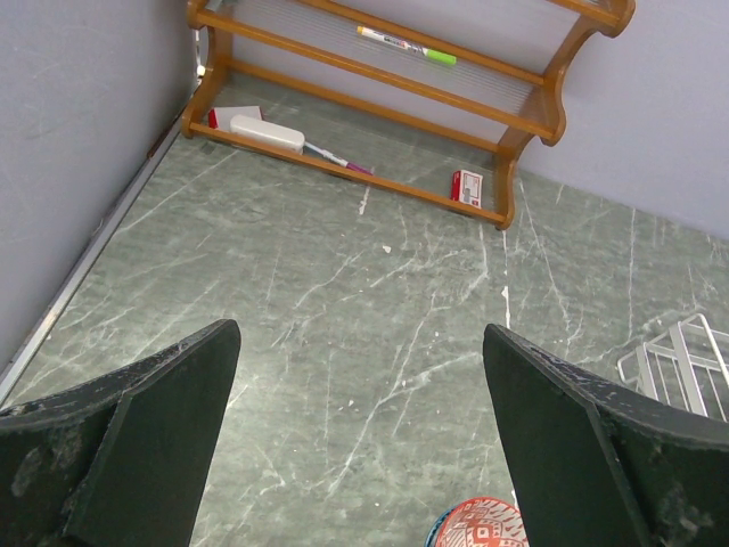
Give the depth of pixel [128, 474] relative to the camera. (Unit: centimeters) 8 cm
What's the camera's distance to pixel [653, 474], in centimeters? 6 cm
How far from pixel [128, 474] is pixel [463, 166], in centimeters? 73 cm
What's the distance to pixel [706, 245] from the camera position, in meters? 0.82 m
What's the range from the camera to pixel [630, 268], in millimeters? 727 mm
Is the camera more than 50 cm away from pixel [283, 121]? Yes
